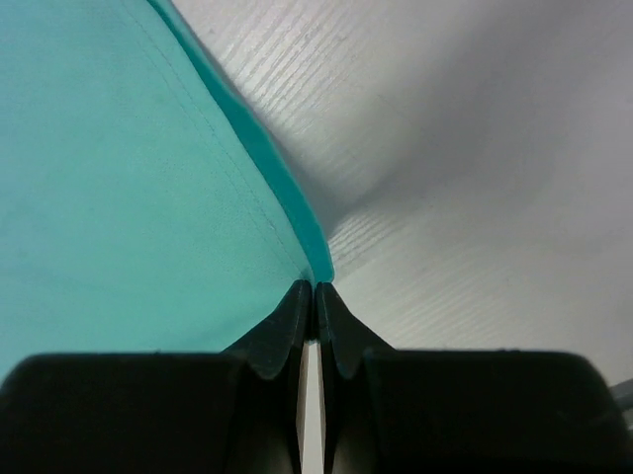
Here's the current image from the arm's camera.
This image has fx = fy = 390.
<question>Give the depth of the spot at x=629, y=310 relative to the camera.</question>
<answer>Roughly 17.3 cm.</answer>
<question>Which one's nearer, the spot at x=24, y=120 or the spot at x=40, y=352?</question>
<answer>The spot at x=24, y=120.</answer>
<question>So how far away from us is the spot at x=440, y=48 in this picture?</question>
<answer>Roughly 13.4 cm.</answer>
